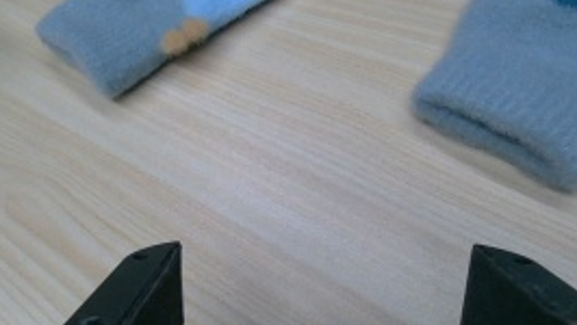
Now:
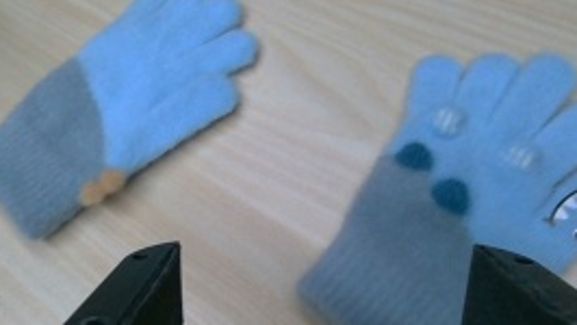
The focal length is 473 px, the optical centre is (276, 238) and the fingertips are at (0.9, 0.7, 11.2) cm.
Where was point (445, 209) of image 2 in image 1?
[566, 6]
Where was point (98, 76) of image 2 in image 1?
out of view
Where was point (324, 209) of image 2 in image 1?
[423, 44]
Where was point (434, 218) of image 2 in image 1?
[555, 18]
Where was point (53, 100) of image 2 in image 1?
out of view
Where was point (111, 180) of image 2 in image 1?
[195, 27]
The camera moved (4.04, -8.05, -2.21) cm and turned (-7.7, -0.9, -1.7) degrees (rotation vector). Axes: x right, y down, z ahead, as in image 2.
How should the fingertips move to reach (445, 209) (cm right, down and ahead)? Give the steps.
Same point in image 1: (566, 6)
Lens distortion: small
Without the rotation = (566, 6) rotated by (7.7, 0.9, 1.7) degrees = (609, -72)
Parallax in y = -72 - 209 = -281 px
Pixels from centre = -72 - 238 = -310 px
Depth = (focal length * move down - pixels from centre * move ahead) / parallax = (473 * (-8.05) - (-310) * (-2.21)) / (-281) = (-3807.65 - 685.1) / (-281) = -4492.75 / (-281) = 16.0 cm
Right of the camera = (x - centre x) * depth / focal length = (445 - 276) * 16.0 / 473 = 5.7 cm
Down from the camera = (y - centre y) * depth / focal length = (209 - 238) * 16.0 / 473 = -1.0 cm
From the fingertips = (right, down, depth) - fingertips = (5.7, -1.0, 16.0) - (0.9, 0.7, 11.2) = (4.8, -1.7, 4.8) cm
If I closed now, would that point be between the fingertips? no
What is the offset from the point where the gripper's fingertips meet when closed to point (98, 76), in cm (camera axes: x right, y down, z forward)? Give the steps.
Same point in image 1: out of view, so can't triangulate
Estimated depth: about 20.8 cm
Right of the camera = (x - centre x) * depth / focal length = (98 - 276) * 20.8 / 473 = -7.8 cm
Down from the camera = (y - centre y) * depth / focal length = (76 - 238) * 20.8 / 473 = -7.1 cm
From the fingertips = (right, down, depth) - fingertips = (-7.8, -7.1, 20.8) - (0.9, 0.7, 11.2) = (-8.7, -7.8, 9.6) cm
If I closed now, would that point be between the fingertips? no
